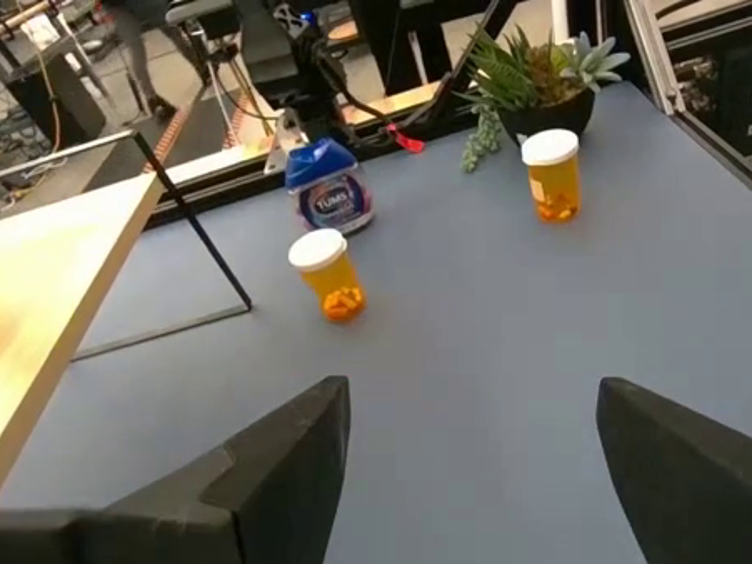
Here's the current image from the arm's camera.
<question>If the bottle at pixel 324,172 should be pushed away from the white cap at pixel 549,147, do the fingers go on its left or right side in the camera image?
(A) right
(B) left</question>
<answer>(A) right</answer>
<question>If the white cap at pixel 549,147 were nudged slightly to the right in the image, would the gap between it and the bottle at pixel 324,172 in the photo shrink?
(A) yes
(B) no</question>
<answer>(B) no</answer>
